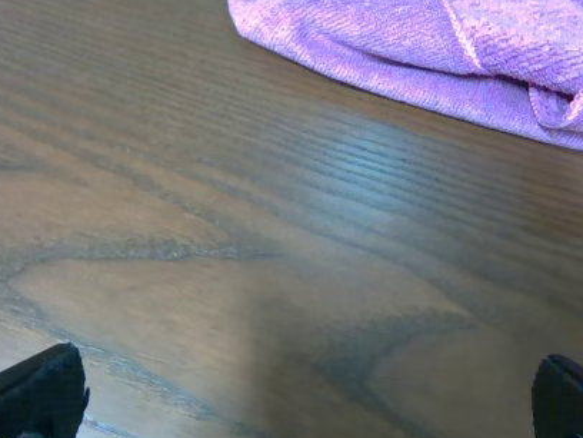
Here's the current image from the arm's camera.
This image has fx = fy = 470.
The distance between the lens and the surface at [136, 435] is 15.7 cm.
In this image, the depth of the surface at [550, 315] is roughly 17.7 cm.
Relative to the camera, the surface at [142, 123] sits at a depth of 21.0 cm.
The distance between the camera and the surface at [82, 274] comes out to 18.0 cm.
